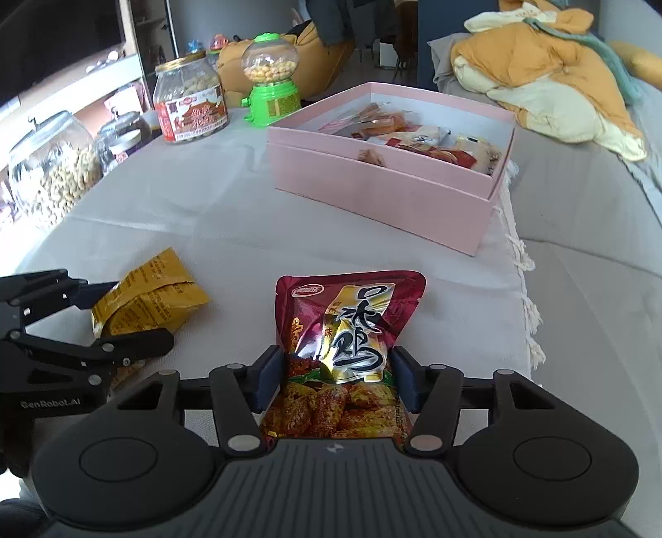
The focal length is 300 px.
Q1. Along the camera's viewing axis, how much farther is pixel <230, 359> than pixel <303, 419>?
A1. Roughly 2.6 inches.

Q2. Given pixel <163, 399> and pixel <564, 379>, return the one closer to the camera.
A2. Pixel <163, 399>.

Q3. Work out which of pixel <164, 266> and pixel <160, 296> is closer to the camera.
A3. Pixel <160, 296>.

Q4. I'd like the distance from the camera to pixel <296, 30>.
A4. Roughly 51.5 inches.

